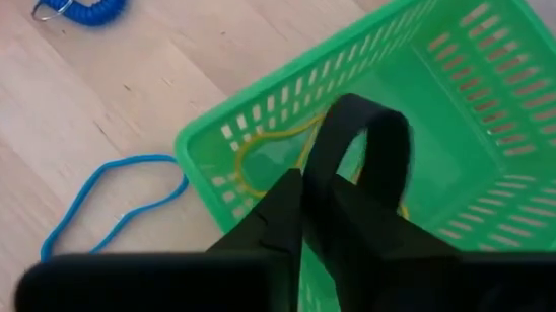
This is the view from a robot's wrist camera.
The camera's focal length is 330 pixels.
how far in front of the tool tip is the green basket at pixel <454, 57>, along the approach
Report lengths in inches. 3.2 inches
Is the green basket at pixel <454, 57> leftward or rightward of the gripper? right
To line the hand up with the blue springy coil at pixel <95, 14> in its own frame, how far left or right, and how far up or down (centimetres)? left by 10.9 centimetres / up by 5.1 centimetres
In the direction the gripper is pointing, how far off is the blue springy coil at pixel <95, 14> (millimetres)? 87 millimetres
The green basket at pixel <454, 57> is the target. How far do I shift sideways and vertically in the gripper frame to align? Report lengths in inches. right by 3.2 inches / up by 1.2 inches
